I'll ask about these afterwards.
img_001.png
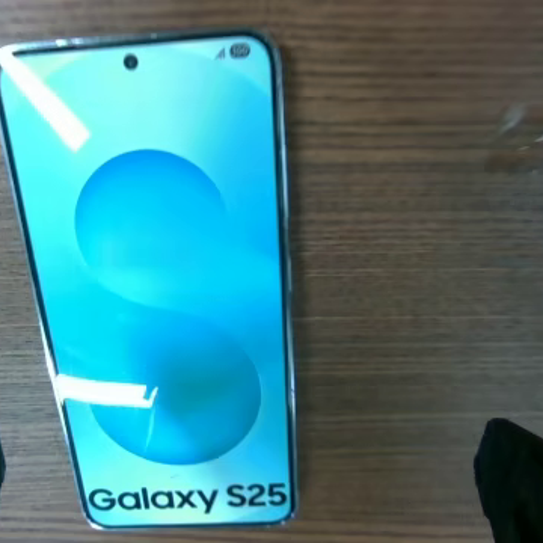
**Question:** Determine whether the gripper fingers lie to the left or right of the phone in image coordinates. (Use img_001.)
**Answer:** right

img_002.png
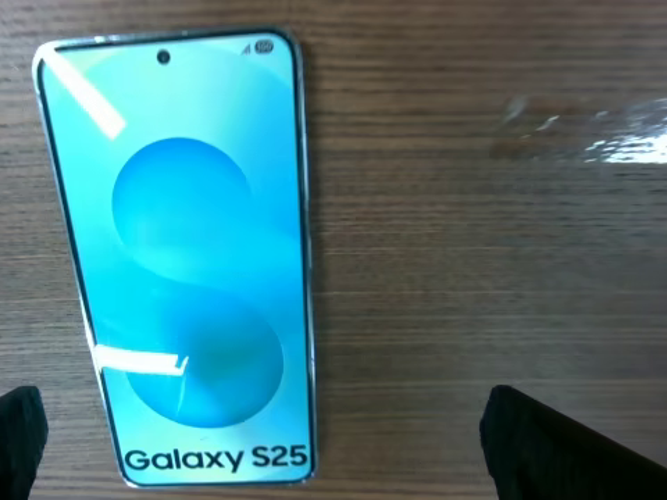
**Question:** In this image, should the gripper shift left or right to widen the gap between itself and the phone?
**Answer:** right

